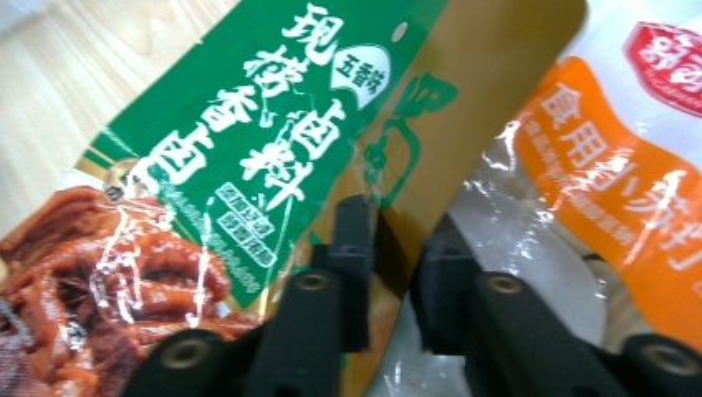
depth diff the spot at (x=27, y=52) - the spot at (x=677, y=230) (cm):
9.0
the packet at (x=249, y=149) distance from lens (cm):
14.8
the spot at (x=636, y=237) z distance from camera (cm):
10.5
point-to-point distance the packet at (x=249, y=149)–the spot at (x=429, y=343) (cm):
10.6
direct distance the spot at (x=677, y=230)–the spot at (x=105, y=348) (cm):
19.6
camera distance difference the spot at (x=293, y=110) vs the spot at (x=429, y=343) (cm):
7.5
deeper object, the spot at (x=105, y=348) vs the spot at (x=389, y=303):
spot at (x=105, y=348)
